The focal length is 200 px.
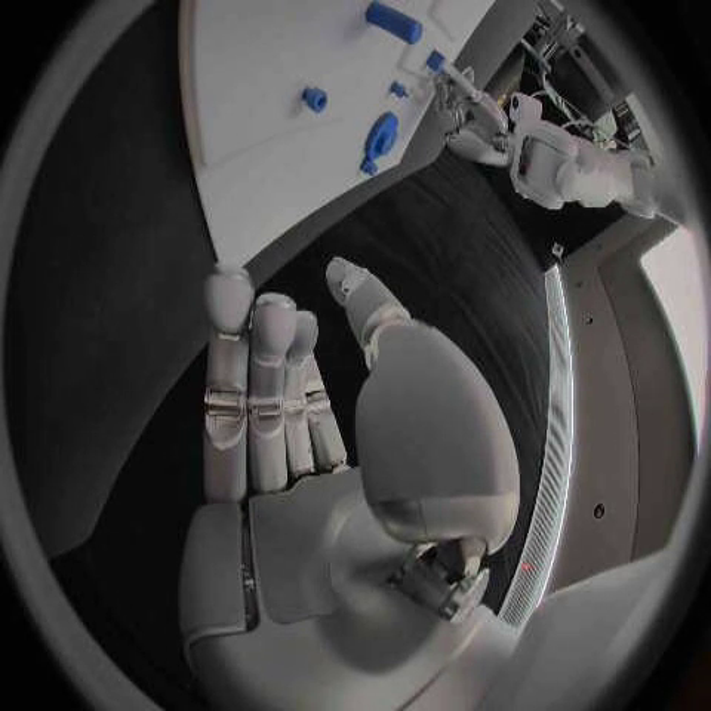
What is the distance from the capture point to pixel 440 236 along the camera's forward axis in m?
1.10

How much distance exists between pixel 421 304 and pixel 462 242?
2.294ft

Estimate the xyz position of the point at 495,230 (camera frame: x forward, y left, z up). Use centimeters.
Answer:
(152.4, -143.8, 98.3)

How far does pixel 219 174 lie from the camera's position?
98 millimetres

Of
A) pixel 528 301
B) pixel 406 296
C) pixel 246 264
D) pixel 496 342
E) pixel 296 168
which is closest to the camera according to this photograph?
pixel 296 168

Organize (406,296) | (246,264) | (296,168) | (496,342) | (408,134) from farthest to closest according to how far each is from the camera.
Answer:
(496,342)
(406,296)
(408,134)
(246,264)
(296,168)

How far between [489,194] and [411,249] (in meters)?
1.94

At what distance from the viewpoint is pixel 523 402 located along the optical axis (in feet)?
3.59

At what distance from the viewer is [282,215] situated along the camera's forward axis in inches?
7.52

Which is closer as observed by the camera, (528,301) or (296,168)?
(296,168)

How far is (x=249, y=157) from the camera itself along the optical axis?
10.9 cm

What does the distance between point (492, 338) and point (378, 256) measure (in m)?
0.84

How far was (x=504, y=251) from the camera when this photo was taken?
1.49 m

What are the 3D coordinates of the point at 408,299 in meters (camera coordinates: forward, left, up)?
(0.877, -0.263, 0.198)

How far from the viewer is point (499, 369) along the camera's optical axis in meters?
1.05

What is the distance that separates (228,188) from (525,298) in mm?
2232

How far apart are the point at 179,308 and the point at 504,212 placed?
9.962ft

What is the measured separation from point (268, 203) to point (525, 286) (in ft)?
7.61

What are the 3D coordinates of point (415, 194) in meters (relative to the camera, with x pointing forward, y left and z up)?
(1.123, -0.431, 0.846)

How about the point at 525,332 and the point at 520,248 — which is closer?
the point at 525,332

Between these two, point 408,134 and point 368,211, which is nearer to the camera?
point 408,134

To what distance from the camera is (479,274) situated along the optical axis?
1174mm

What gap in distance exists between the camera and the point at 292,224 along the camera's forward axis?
0.22 meters
